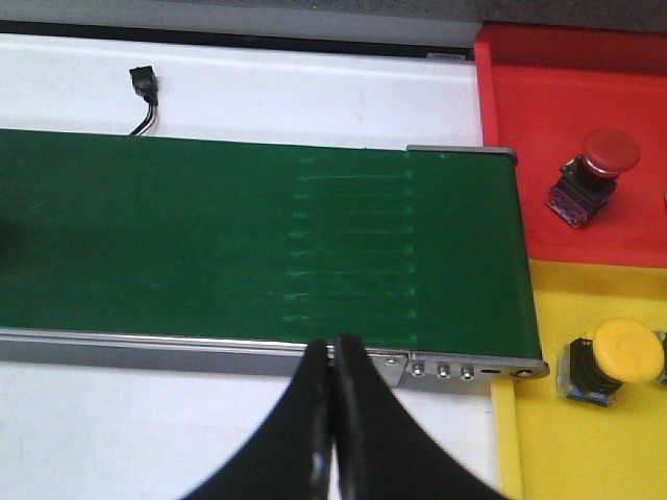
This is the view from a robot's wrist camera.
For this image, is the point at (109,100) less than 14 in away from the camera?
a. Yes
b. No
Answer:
b
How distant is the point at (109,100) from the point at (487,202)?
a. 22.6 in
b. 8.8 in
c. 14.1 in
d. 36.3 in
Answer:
c
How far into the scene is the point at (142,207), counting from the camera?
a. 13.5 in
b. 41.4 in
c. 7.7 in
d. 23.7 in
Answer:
a
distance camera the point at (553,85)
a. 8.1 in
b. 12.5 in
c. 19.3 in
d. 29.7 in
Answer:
c
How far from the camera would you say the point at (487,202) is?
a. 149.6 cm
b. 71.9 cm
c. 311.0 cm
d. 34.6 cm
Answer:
d
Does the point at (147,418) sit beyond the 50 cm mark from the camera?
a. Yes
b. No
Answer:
b
